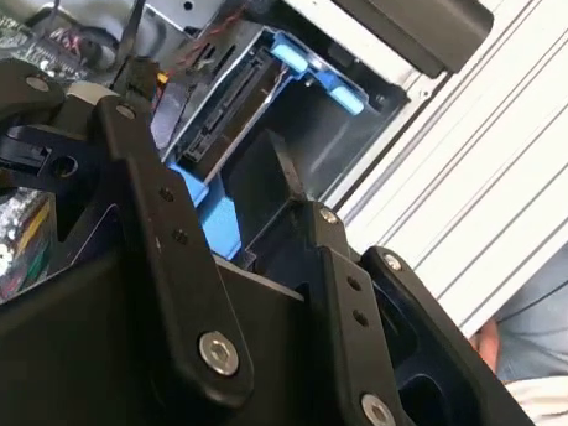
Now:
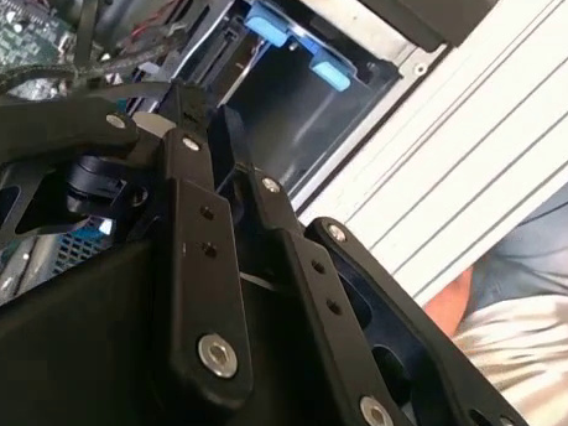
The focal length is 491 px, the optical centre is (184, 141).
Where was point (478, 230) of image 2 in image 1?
[485, 291]
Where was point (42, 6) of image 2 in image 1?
[74, 56]
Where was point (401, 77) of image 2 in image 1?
[409, 100]
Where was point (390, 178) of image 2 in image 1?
[396, 234]
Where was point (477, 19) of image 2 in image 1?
[472, 49]
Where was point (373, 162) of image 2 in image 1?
[378, 217]
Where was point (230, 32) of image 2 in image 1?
[257, 61]
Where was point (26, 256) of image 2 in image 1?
hidden
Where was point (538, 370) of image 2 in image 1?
out of view
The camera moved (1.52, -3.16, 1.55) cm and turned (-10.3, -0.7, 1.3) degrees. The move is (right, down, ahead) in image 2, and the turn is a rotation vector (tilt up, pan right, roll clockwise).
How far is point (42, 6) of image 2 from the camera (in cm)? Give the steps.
In image 1: (74, 56)
Lens distortion: small
With the camera's turn undone = (74, 56) rotated by (10.3, 0.7, -1.3) degrees = (72, -36)
Shift in y = -36 - 6 = -42 px
Pixels from centre = -36 - 141 = -177 px
Depth = (focal length · move down - pixels from centre · move ahead) / shift = (491 · (-3.16) - (-177) · 1.55) / (-42) = (-1551.56 - (-274.35)) / (-42) = -1277.21 / (-42) = 30.4 cm
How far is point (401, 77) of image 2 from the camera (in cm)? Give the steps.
In image 1: (409, 100)
Lens distortion: small
With the camera's turn undone = (409, 100) rotated by (10.3, 0.7, -1.3) degrees = (422, 3)
Shift in y = 3 - 77 = -74 px
Pixels from centre = 3 - 141 = -138 px
Depth = (focal length · move down - pixels from centre · move ahead) / shift = (491 · (-3.16) - (-138) · 1.55) / (-74) = (-1551.56 - (-213.9)) / (-74) = -1337.66 / (-74) = 18.1 cm
